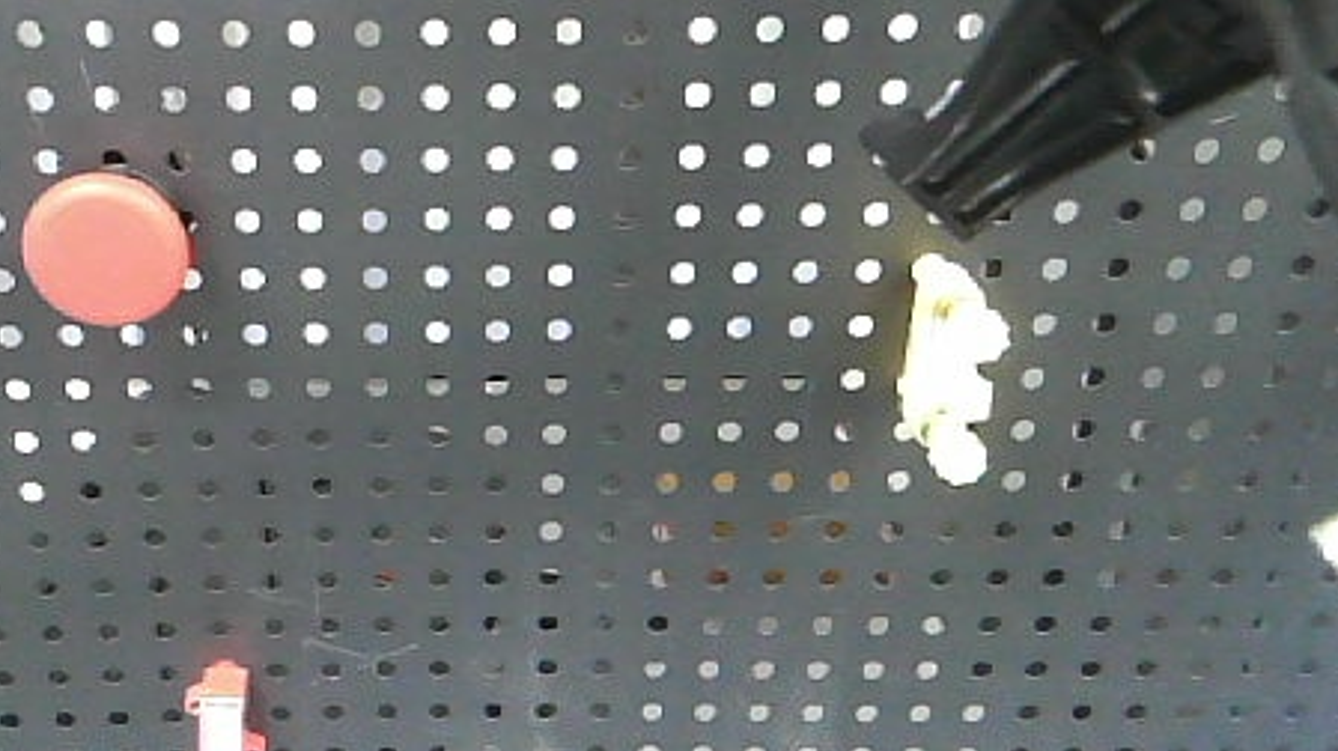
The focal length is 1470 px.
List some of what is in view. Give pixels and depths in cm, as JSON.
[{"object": "black perforated pegboard panel", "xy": [341, 403], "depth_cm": 39.2}, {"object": "yellow toggle handle", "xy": [961, 329], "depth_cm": 34.4}]
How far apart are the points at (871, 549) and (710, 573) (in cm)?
4.6
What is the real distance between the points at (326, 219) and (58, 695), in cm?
17.0
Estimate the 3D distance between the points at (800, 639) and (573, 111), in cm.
17.3
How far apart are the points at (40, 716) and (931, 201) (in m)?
0.304
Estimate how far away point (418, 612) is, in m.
0.422
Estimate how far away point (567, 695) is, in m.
0.435
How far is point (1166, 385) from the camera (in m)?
0.393
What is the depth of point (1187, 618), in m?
0.424
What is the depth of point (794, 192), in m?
0.365
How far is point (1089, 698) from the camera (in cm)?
43.5
